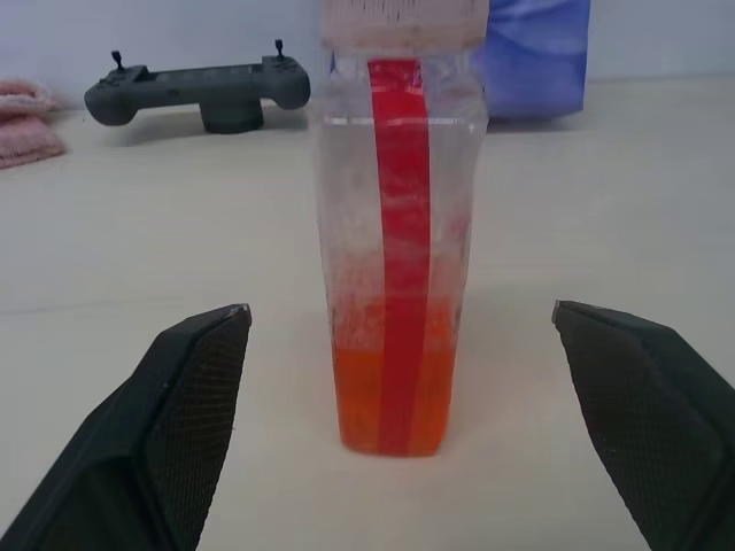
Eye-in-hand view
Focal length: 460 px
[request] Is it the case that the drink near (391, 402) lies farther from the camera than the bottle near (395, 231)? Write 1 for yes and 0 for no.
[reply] 1
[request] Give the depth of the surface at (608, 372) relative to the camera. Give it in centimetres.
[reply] 8.3
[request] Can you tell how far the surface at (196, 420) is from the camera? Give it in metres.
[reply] 0.071
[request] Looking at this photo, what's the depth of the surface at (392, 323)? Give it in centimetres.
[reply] 13.7
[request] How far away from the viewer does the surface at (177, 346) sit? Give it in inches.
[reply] 2.9
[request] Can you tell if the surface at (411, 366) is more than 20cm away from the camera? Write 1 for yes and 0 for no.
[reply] 0
